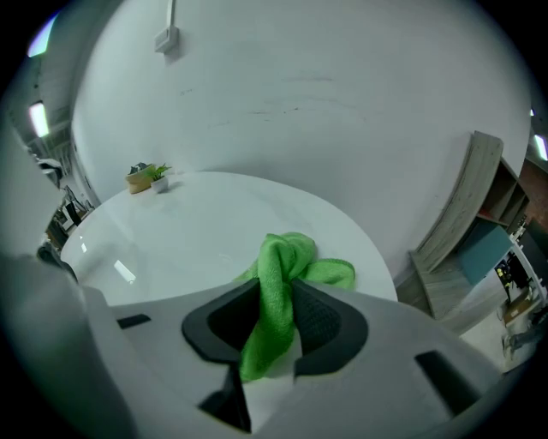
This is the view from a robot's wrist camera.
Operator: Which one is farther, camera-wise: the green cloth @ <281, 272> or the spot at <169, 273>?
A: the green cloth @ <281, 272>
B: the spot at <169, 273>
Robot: B
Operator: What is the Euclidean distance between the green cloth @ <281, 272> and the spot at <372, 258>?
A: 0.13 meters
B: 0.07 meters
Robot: A
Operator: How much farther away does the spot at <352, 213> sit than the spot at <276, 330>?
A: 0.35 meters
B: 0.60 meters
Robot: A
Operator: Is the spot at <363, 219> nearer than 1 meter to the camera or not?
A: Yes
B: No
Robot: A
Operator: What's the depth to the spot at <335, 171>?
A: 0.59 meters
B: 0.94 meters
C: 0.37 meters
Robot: C
